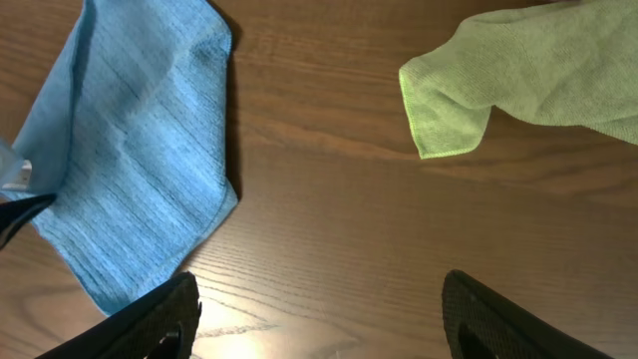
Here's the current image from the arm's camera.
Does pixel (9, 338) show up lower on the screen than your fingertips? yes
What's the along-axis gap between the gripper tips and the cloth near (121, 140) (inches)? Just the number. 10.0
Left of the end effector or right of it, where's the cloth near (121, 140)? left
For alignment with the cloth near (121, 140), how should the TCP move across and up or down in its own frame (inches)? left 8.2; down 1.3
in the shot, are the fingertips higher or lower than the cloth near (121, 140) lower
